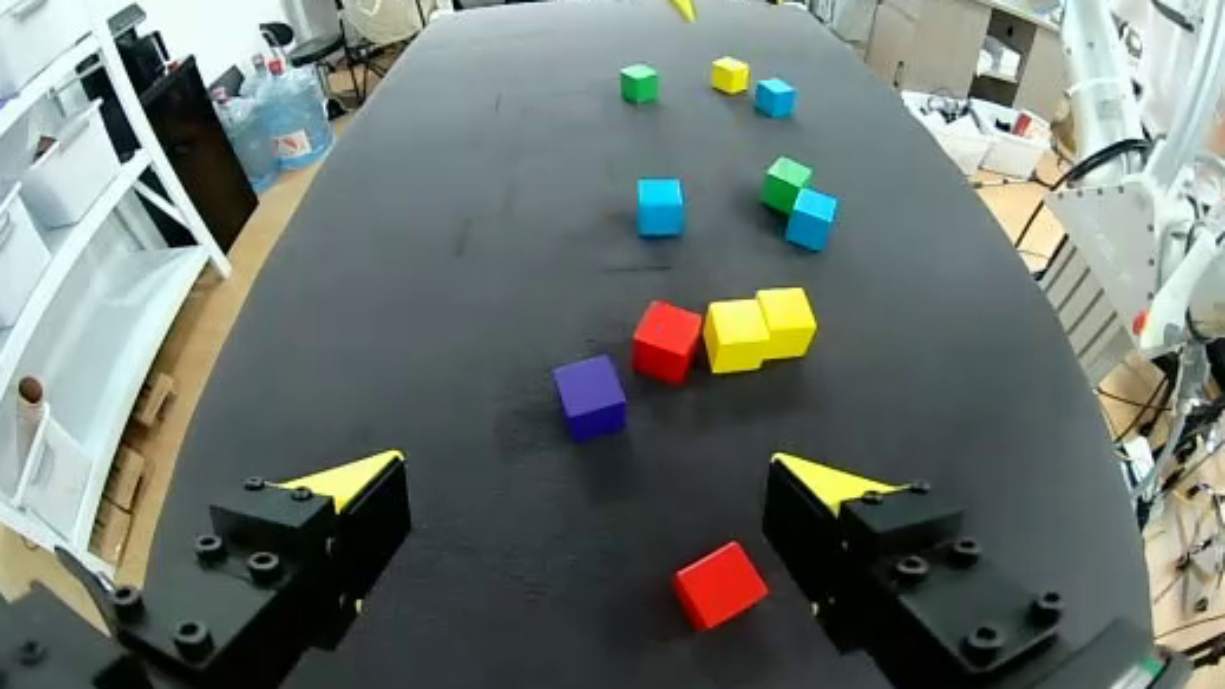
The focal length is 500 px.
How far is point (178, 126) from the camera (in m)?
1.220
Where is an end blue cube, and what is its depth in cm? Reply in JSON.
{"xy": [775, 93], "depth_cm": 45.8}
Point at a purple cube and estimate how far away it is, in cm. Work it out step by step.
Location: (591, 388)
Edge pixels: (582, 363), (602, 433)
Span in the image = √((602 − 582)² + (433 − 363)²) = 73 px
Real span ≈ 3.9 cm
Distance from the camera = focal length × real span / span in the image = 500 × 3.9 / 73 = 26.7 cm
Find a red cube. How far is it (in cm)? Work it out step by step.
Location: (669, 329)
Edge pixels: (652, 376), (676, 310)
Span in the image = √((676 − 652)² + (376 − 310)²) = 70 px
Real span ≈ 4.0 cm
Distance from the camera = focal length × real span / span in the image = 500 × 4.0 / 70 = 28.6 cm
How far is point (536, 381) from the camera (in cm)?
28.6
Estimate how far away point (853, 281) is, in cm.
32.1
